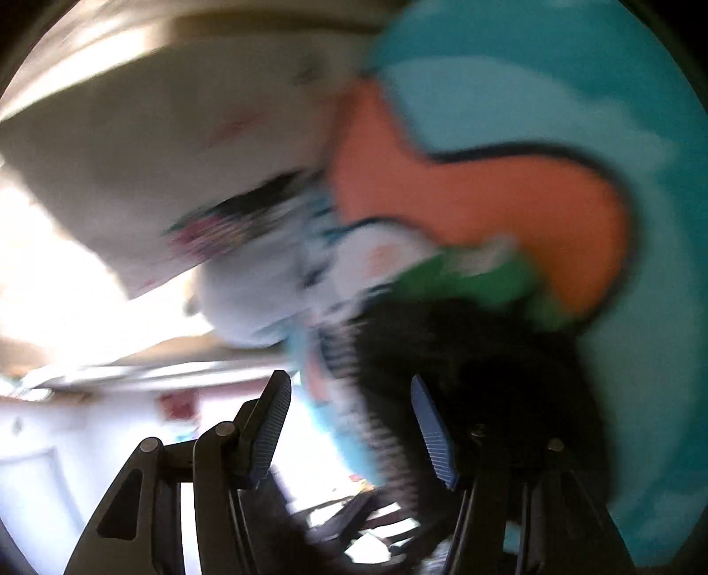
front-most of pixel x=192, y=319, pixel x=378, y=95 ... Pixel x=378, y=95
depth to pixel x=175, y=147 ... 13.0 cm
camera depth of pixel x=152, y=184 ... 14.0 cm
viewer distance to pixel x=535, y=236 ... 11.0 cm
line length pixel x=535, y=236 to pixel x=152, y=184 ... 23.8 cm
